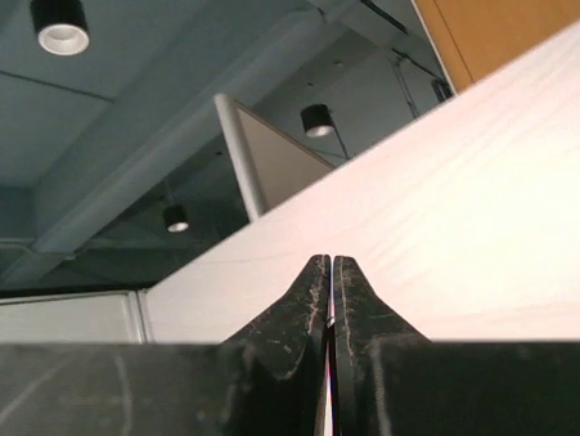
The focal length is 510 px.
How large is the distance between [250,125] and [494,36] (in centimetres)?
106.0

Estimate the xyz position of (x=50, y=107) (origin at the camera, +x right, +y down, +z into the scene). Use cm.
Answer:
(-167.9, -78.3, 368.6)

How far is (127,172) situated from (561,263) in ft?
11.454

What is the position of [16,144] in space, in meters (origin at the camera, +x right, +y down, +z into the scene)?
(-2.066, -0.558, 3.987)

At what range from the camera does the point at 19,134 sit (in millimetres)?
3886

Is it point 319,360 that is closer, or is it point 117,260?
point 319,360

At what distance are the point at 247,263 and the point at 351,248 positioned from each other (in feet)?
0.707

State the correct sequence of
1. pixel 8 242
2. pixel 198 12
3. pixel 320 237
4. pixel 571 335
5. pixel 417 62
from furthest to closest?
pixel 8 242 > pixel 417 62 > pixel 198 12 > pixel 320 237 > pixel 571 335

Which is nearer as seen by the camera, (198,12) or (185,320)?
(185,320)

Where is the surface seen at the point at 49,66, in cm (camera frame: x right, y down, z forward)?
(-150.7, -95.7, 327.9)

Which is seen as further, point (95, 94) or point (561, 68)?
point (95, 94)

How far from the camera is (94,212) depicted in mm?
4179

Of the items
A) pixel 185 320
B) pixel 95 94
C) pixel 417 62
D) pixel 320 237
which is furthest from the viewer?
pixel 417 62

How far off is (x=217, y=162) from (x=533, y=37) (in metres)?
3.408

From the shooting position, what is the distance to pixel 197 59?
312.4cm

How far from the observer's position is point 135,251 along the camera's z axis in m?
5.706

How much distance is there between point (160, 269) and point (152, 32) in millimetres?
3173

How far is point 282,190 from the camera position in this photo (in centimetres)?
102.9

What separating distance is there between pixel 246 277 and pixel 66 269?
190.65 inches

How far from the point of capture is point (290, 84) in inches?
162.57

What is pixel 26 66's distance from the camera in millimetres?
3236

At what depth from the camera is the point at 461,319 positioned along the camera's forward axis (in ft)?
1.957

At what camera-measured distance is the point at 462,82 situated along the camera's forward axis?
1700mm
